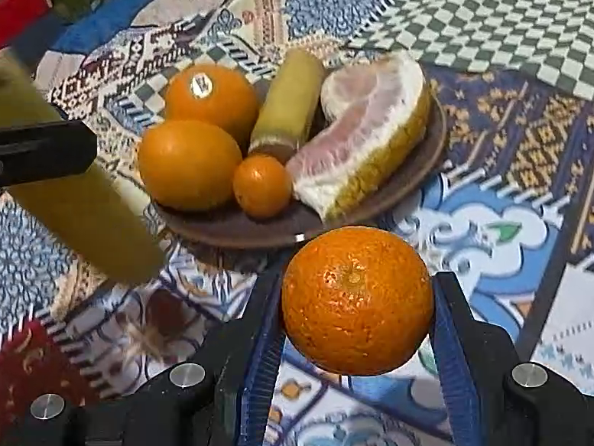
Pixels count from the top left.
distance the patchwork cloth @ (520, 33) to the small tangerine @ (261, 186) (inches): 10.2
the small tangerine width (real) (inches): 1.2
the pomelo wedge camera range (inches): 10.1
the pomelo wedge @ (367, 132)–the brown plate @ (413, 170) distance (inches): 1.3
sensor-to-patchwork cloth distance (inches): 14.7
